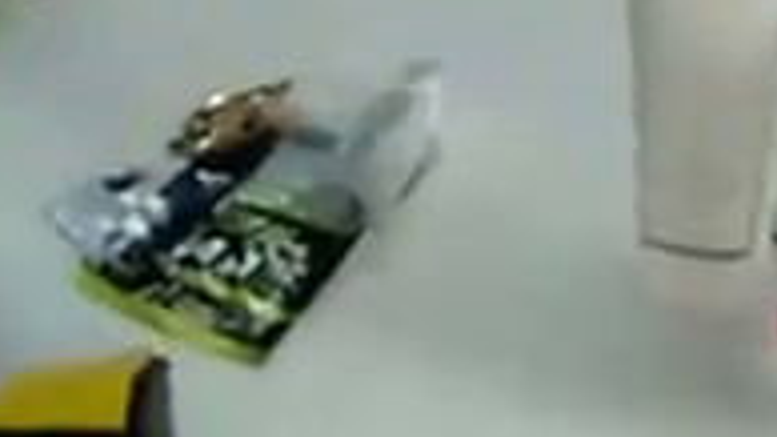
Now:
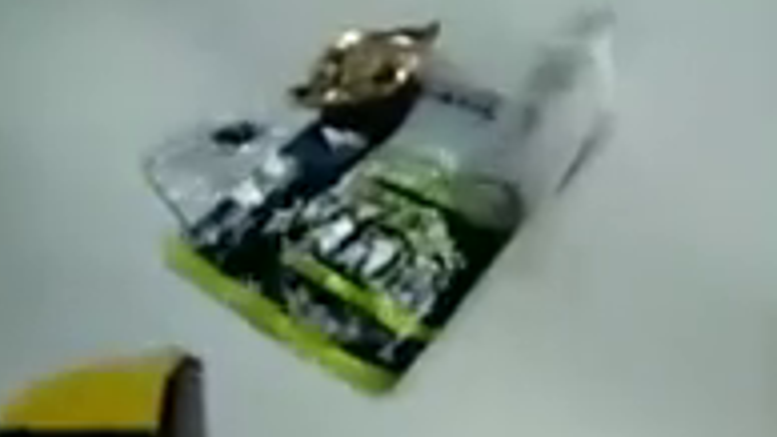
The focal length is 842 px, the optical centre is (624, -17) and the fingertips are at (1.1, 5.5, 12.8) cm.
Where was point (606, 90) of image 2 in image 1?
[435, 119]
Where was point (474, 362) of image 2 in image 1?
[335, 337]
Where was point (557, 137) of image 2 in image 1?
[391, 158]
